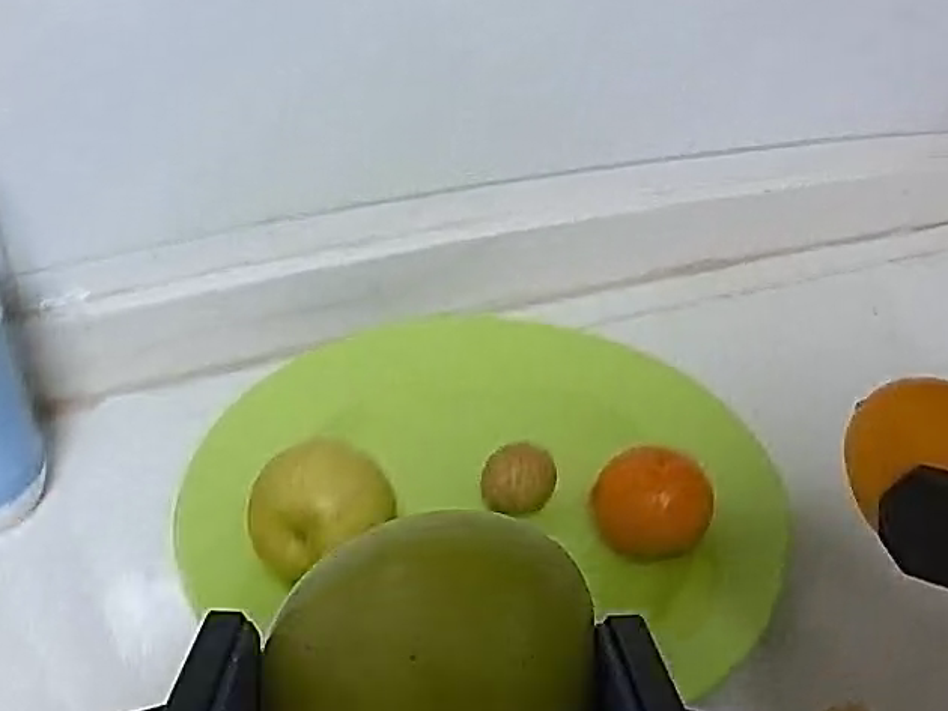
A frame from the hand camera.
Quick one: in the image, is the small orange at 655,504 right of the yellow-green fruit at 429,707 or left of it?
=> right
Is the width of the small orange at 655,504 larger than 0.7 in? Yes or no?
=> Yes
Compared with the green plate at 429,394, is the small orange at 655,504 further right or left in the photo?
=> right
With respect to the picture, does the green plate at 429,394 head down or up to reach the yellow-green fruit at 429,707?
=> down
